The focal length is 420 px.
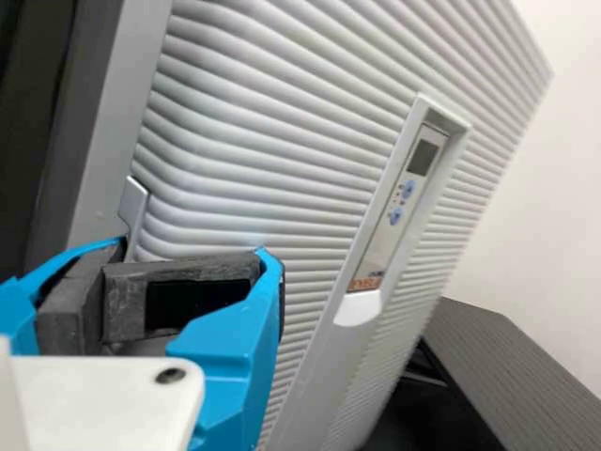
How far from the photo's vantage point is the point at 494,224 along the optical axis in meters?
0.620

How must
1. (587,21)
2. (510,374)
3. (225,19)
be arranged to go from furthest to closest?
(587,21)
(510,374)
(225,19)

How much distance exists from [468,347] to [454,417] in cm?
14.2

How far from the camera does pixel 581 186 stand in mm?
625

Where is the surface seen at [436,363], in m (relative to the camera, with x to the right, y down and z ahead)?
(0.139, 0.141, 0.426)

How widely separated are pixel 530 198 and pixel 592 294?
159 mm

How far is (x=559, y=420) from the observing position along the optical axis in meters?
0.398

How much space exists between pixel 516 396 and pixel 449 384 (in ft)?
0.237

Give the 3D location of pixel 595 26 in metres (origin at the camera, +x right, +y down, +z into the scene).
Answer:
(0.396, -0.260, 0.557)

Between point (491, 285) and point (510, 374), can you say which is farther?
point (491, 285)

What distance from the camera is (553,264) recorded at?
65.5cm

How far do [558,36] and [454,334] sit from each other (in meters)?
0.409

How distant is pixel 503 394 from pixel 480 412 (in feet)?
0.201

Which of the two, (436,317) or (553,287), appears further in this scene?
(553,287)

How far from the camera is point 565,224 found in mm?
637

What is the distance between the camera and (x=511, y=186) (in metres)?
0.606

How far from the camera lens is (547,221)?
2.074ft

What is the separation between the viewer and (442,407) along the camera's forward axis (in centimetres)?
56.6

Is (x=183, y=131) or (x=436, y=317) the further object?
(x=436, y=317)

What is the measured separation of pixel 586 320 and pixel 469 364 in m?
0.283

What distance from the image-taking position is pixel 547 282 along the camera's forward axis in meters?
0.662

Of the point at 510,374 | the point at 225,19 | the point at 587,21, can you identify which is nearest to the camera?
the point at 225,19

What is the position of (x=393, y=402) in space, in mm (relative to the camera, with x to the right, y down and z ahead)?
(123, 229, 542)
